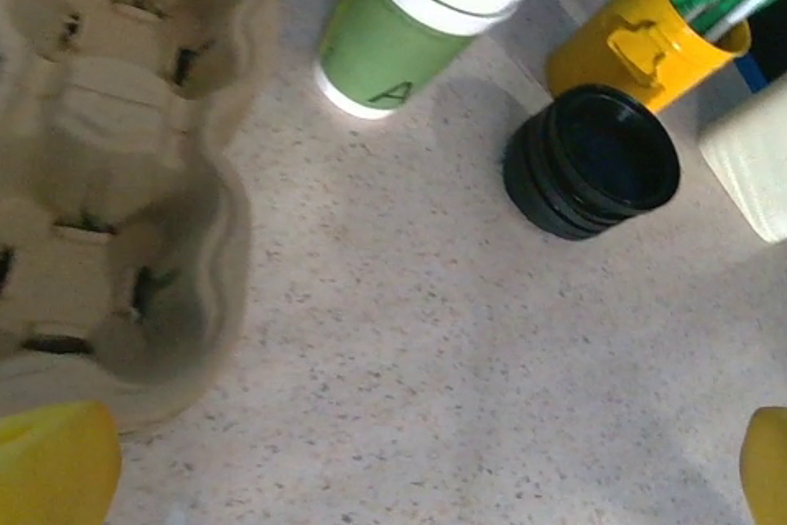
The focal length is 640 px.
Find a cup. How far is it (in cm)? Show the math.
Position in the image: (638, 46)
Opposite edges: (602, 8), (683, 94)
Size in the image = √((683 − 602)² + (94 − 8)²) = 118 px
Actual size ≈ 8.4 cm
Distance = focal length × actual size ÷ size in the image = 640 × 8.4 ÷ 118 = 45.6 cm
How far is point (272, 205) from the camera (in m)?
0.33
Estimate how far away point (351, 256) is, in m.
0.34
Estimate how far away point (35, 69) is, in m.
0.22
